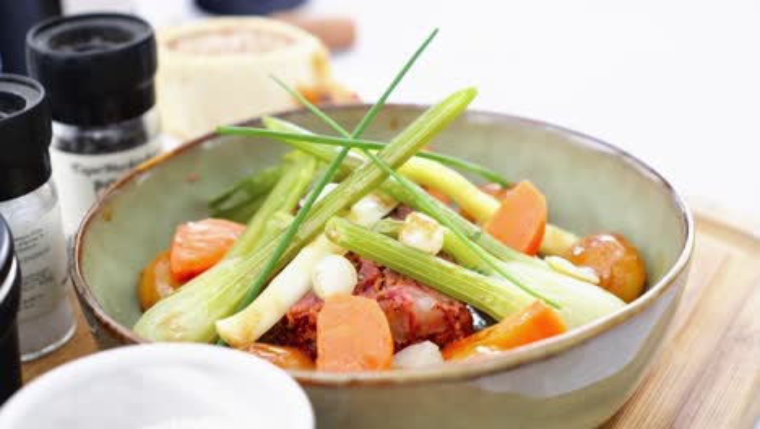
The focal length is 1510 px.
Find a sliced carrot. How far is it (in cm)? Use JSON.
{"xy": [507, 333], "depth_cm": 50.9}
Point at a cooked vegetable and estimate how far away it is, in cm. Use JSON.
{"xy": [242, 270], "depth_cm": 55.0}
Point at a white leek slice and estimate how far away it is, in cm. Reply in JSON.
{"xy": [294, 280], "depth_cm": 54.0}
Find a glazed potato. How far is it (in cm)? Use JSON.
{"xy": [611, 264], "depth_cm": 56.8}
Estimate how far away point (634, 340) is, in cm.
50.3
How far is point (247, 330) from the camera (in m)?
0.529
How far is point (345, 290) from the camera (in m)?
0.531
